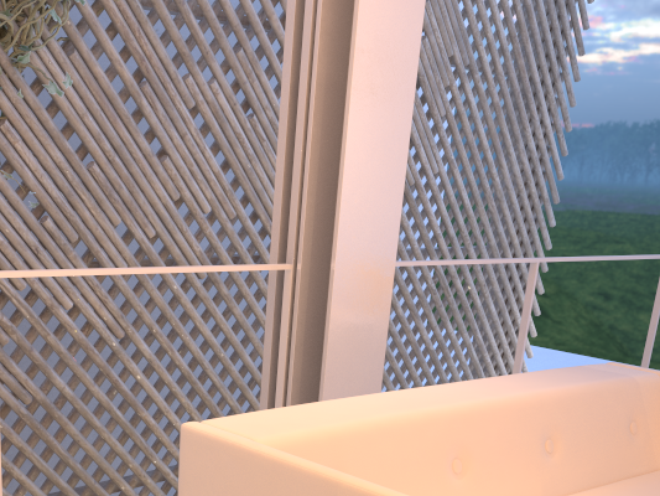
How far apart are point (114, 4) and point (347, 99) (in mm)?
1811

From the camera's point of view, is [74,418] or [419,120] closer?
[74,418]

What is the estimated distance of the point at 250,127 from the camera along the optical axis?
387cm

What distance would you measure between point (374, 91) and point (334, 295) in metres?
0.31

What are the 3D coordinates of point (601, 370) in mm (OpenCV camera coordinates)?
(462, 207, 1816)

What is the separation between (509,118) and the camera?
5.27 metres

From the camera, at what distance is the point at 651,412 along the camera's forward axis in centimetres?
178

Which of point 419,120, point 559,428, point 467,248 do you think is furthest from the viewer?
point 467,248

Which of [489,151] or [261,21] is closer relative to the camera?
[261,21]

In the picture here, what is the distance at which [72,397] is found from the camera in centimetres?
331

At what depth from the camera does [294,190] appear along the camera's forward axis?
5.98 ft

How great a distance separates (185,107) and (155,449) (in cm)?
115

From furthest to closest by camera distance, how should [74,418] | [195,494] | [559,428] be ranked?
[74,418] → [559,428] → [195,494]

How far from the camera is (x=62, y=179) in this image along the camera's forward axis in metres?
3.23

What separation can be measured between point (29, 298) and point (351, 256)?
5.74 feet

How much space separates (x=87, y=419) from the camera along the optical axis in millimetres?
3370

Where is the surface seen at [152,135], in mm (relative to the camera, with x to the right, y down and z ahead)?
(-581, -348, 3589)

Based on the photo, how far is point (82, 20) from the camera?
11.0ft

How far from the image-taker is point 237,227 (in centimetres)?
554

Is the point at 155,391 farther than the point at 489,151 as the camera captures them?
No

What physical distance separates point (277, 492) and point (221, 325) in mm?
2760

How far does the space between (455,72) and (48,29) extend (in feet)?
7.27

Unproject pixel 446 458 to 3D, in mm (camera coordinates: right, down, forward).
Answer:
(162, 275, 1393)
